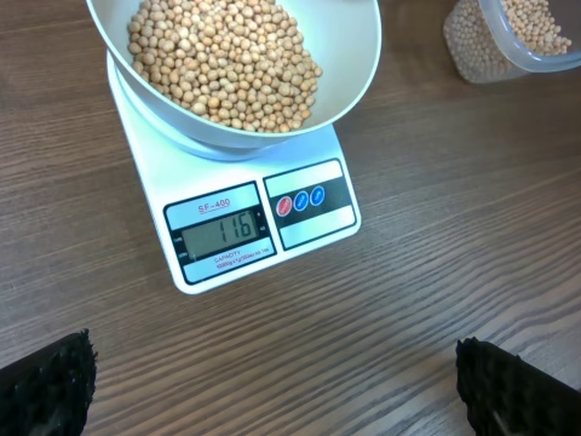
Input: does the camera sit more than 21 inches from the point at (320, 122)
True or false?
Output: False
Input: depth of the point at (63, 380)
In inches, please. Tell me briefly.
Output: The distance between the lens and the point at (63, 380) is 3.2 inches.
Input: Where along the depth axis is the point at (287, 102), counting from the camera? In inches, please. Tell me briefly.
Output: In this image, the depth of the point at (287, 102) is roughly 10.7 inches.
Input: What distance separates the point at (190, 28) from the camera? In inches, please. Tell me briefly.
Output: In this image, the depth of the point at (190, 28) is roughly 10.1 inches.
